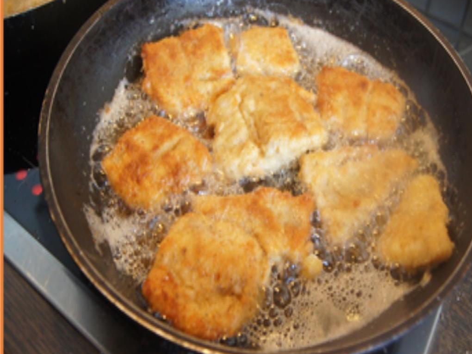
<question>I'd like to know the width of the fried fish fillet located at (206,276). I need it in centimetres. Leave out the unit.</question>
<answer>7.0</answer>
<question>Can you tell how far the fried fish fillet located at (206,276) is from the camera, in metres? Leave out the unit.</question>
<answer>0.504</answer>
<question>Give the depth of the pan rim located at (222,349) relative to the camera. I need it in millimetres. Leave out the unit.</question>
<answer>433</answer>
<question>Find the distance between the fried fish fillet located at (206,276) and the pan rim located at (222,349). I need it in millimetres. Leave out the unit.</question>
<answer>80</answer>
